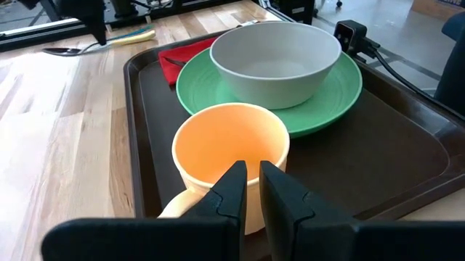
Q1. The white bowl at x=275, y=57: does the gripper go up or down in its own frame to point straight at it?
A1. up

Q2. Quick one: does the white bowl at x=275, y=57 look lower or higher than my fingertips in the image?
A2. higher

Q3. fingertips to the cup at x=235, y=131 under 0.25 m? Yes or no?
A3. yes

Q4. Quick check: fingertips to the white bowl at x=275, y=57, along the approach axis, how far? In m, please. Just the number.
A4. 0.320

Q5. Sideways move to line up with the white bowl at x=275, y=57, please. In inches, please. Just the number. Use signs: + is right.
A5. 2.3

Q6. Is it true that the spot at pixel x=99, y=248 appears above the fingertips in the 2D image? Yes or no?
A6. no

